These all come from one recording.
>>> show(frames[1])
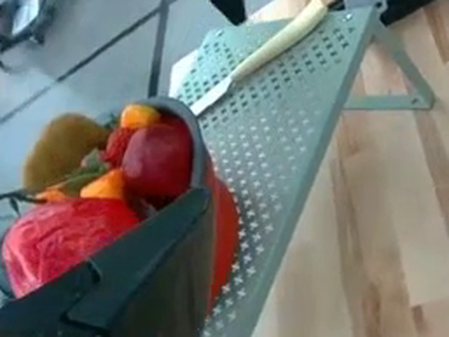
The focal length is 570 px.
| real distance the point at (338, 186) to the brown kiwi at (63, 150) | 26.8 cm |
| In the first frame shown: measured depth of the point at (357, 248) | 51.2 cm |
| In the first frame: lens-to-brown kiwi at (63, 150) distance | 42.8 cm |
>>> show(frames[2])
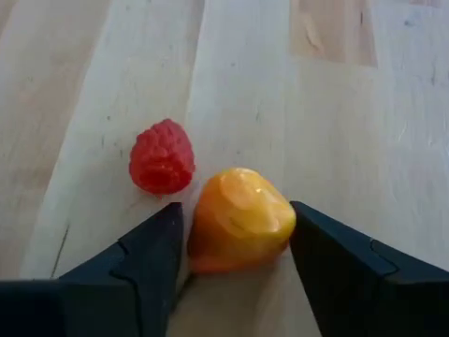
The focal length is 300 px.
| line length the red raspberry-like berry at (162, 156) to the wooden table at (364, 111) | 9.4 cm |
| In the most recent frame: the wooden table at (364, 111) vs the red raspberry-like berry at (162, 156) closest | the red raspberry-like berry |
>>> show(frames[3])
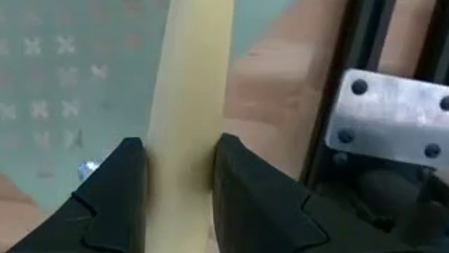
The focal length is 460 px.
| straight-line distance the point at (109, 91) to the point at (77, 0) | 3.2 cm |
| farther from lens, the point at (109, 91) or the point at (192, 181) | the point at (109, 91) |
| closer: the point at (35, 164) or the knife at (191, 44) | the knife at (191, 44) |
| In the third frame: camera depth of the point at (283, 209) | 7.4 cm |
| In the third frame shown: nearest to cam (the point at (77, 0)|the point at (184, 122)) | the point at (184, 122) |
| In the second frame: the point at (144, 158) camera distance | 9.8 cm |
